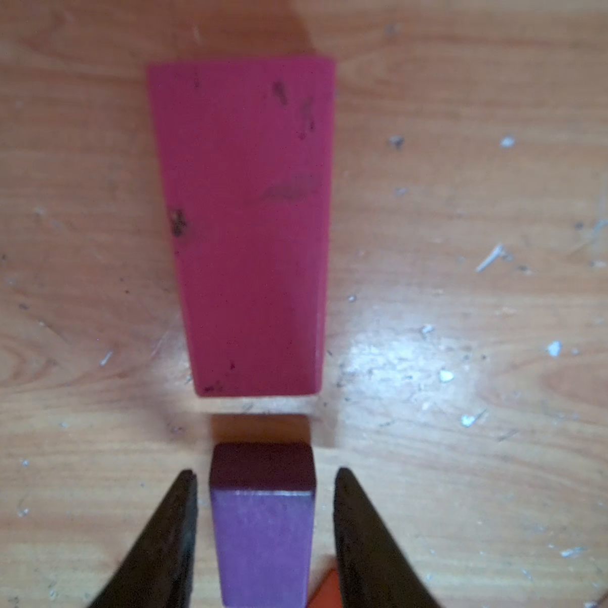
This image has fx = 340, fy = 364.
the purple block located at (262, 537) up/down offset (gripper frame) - down: 1 cm
